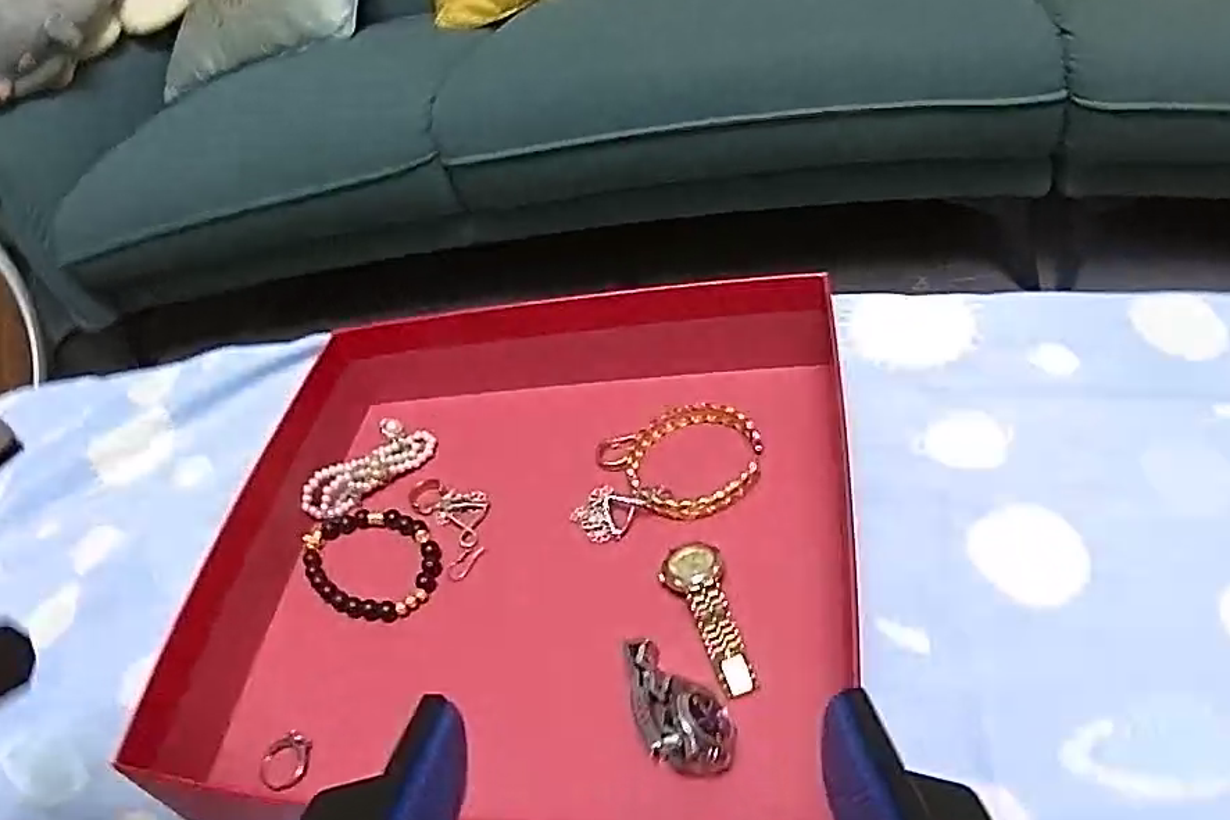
Not the length, the width: how wide is the silver watch @ (679, 709), in inches? No need to be exact. Return JSON.
Answer:
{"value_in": 1}
Tell me the distance from the camera to the gold watch @ (710, 619). (Unit: inches) No need to be exact. Return JSON.
Answer:
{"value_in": 11}
depth of the silver watch @ (679, 709)
(Unit: inches) No need to be exact. Return JSON.
Answer:
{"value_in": 10}
Looking at this photo, what's the depth of the red tray, in inches? No need to be exact. Return JSON.
Answer:
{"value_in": 11}
